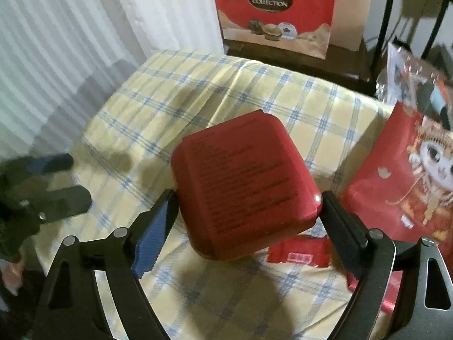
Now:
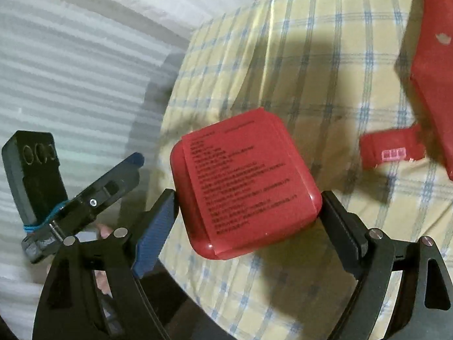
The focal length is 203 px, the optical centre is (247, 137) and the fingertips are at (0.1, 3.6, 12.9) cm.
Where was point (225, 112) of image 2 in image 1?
[148, 156]
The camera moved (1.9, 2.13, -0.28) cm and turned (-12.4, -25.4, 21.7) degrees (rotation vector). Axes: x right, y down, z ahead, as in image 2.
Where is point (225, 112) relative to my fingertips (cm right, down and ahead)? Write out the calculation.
Same point in image 1: (148, 156)
Lens distortion: too large to triangulate
Depth ≈ 21.7 cm
Right of the camera = (x − centre x) × depth ÷ focal length = (225 − 247) × 21.7 ÷ 203 = -2.4 cm
Down from the camera = (y − centre y) × depth ÷ focal length = (112 − 137) × 21.7 ÷ 203 = -2.7 cm
Offset = (right, down, depth) − fingertips = (-2.4, -2.7, 21.7) − (0.1, 3.6, 12.9) = (-2.5, -6.3, 8.8) cm
Between the fingers? no
